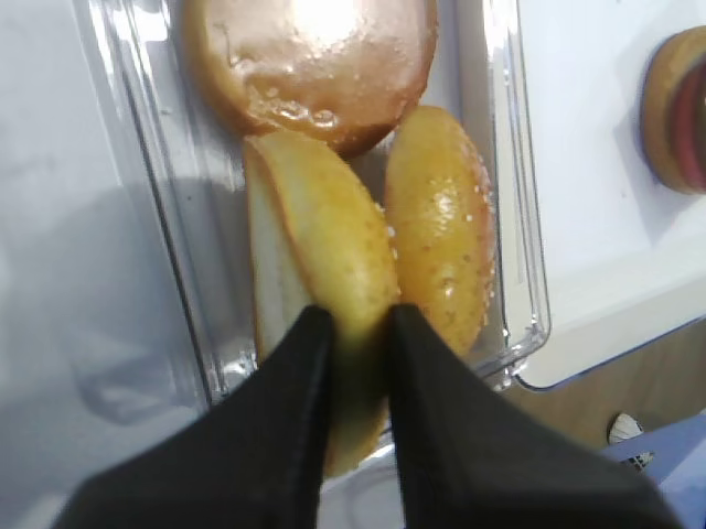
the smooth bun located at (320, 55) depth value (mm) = 178
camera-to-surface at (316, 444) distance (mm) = 90
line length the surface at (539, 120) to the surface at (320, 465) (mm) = 217
